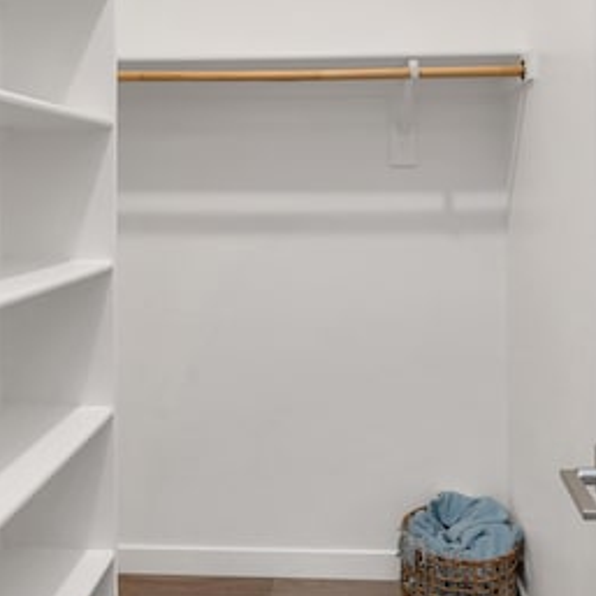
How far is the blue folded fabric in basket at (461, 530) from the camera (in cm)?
222.1
